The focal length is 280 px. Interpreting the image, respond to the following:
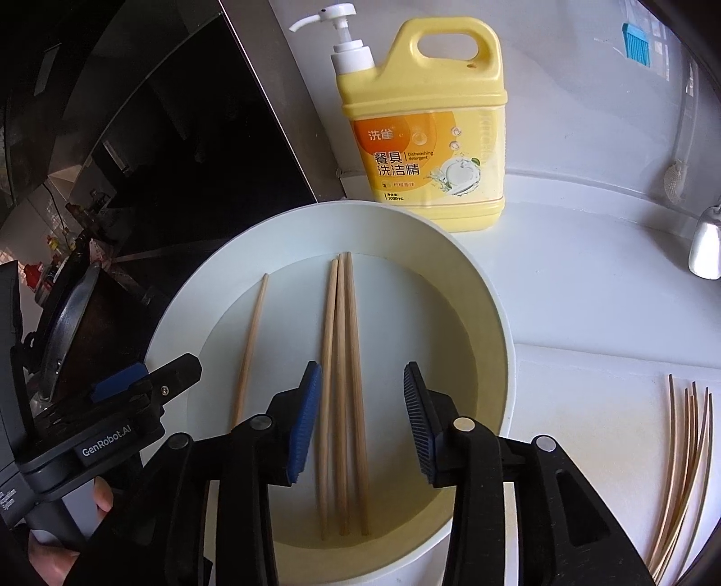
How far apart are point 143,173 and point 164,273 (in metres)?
0.207

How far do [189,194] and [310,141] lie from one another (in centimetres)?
20.0

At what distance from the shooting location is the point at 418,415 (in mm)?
88

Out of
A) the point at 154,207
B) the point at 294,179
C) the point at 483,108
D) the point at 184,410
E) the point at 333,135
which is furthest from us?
the point at 154,207

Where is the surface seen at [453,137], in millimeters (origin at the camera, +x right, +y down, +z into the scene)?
(73, -137, 185)

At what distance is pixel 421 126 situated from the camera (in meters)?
0.183

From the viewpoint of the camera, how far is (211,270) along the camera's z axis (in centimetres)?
24.8

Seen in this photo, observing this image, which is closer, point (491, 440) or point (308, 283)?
point (491, 440)

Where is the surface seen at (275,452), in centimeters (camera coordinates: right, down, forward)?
(-2.5, 4.2, 7.0)

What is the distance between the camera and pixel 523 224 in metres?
0.265

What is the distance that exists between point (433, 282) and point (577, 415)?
0.521 ft

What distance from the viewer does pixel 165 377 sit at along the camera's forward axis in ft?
0.396

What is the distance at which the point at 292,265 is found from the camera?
28.2cm

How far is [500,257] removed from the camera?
25.0 centimetres

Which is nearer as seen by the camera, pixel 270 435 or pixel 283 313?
pixel 270 435

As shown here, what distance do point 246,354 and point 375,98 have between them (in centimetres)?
24.1

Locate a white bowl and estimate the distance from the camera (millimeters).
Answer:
(491, 316), 145 millimeters

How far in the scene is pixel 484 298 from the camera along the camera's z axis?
0.500 feet
